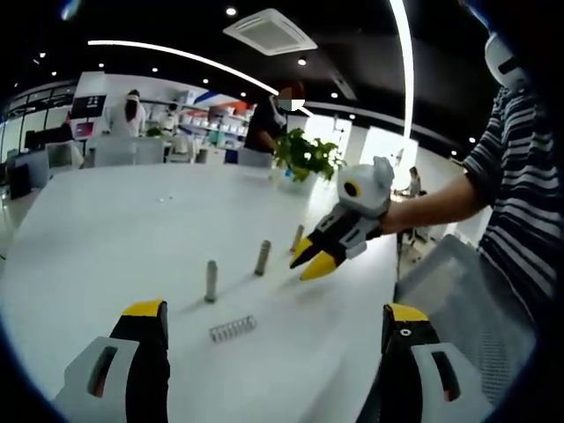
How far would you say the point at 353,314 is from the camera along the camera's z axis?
0.236 metres

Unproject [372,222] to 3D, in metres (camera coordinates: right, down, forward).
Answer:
(0.131, 0.005, 0.240)

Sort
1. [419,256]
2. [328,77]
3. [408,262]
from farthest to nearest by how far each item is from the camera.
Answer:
[328,77]
[419,256]
[408,262]

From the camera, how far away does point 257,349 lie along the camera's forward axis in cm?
16.0

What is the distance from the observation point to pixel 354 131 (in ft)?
14.693

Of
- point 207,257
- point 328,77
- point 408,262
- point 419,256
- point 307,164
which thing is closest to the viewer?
point 207,257

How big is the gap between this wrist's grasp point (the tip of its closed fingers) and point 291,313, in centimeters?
12.5

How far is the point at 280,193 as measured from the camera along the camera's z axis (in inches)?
33.53

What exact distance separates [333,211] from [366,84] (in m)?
4.204

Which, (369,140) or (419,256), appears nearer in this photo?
(419,256)

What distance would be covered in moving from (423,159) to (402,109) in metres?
1.341

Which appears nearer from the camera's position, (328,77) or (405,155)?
(328,77)

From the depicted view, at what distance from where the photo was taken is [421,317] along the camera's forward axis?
6.9 centimetres

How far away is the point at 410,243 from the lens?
9.712 ft

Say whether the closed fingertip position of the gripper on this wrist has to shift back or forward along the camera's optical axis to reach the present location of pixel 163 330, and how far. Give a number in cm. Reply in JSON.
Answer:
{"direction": "back", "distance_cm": 4.3}

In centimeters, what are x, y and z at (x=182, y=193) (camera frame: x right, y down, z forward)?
(-30.9, -8.1, 53.9)

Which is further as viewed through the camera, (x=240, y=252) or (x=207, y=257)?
(x=240, y=252)

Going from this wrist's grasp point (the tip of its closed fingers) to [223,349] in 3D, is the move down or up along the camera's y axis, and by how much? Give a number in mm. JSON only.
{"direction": "down", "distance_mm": 73}

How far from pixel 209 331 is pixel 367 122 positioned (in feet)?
18.047

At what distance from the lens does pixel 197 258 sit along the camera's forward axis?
0.905 feet

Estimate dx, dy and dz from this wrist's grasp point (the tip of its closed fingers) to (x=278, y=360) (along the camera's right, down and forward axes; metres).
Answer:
(-0.005, 0.087, 0.035)

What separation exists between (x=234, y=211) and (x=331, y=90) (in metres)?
4.682

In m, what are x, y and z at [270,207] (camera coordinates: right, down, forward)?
(-0.030, -0.037, 0.616)

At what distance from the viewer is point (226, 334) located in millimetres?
167

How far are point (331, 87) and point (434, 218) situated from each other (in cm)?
465.5

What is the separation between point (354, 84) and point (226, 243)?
14.402 ft

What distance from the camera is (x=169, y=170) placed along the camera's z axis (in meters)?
0.806
